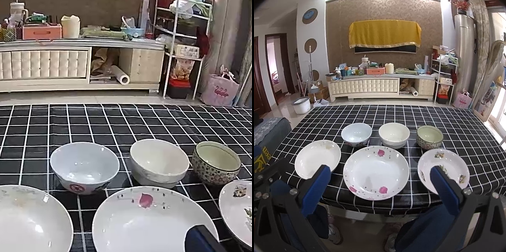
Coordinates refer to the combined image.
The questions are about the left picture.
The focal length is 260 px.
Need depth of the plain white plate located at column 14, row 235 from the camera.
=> around 0.300 m
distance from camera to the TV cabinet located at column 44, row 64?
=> around 1.672 m
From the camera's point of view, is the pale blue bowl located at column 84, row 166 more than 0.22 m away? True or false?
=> true
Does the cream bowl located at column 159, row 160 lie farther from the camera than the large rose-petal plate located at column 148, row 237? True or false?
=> true
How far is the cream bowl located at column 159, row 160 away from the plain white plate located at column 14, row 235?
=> around 0.293 m
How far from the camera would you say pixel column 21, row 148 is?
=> around 0.490 m
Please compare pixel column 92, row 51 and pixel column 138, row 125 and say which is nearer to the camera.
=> pixel column 138, row 125
